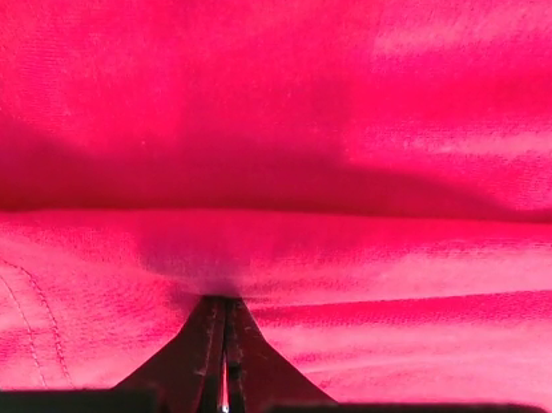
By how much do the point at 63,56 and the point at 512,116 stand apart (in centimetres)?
7.9

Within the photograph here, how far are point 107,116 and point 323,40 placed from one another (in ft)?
0.138

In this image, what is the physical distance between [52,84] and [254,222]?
0.047m

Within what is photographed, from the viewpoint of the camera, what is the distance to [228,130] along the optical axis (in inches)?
3.92

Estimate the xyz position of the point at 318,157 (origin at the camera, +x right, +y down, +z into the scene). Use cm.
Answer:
(0.8, -0.9, 10.4)

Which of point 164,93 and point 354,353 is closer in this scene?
point 164,93

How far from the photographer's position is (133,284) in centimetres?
12.1

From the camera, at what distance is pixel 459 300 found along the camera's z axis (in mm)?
134

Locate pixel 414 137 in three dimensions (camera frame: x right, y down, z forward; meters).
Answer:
(0.026, -0.013, 0.100)

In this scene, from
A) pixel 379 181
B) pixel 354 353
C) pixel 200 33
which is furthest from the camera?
pixel 354 353

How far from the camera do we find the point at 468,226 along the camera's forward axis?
112 millimetres

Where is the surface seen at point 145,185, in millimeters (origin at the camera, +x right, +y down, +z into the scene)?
(-27, -4, 108)

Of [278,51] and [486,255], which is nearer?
[278,51]

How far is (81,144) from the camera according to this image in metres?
0.101

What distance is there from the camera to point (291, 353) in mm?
148

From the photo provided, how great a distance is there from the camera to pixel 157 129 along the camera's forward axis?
0.099 m

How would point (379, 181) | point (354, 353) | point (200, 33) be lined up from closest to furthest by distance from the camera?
point (200, 33) → point (379, 181) → point (354, 353)

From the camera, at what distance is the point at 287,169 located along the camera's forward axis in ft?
0.346

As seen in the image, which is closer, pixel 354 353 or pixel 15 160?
pixel 15 160

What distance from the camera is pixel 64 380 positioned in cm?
15.0

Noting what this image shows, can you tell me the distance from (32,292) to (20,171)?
3.6 centimetres

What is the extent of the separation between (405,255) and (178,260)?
4.8cm

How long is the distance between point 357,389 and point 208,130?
0.367ft
